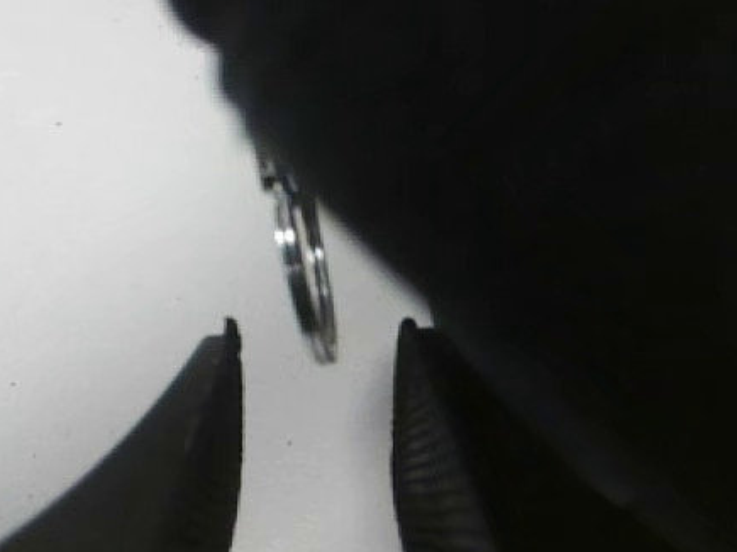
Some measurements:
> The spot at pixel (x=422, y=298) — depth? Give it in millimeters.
178 mm, roughly.
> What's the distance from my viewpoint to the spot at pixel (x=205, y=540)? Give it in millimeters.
Estimated at 91 mm.
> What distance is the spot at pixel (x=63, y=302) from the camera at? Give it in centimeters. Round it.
Close to 20 cm.
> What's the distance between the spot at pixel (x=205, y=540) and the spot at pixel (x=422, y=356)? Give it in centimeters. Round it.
The distance is about 3 cm.
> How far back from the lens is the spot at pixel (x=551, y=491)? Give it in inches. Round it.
Depth: 3 in.
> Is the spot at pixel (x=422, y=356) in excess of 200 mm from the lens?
No.
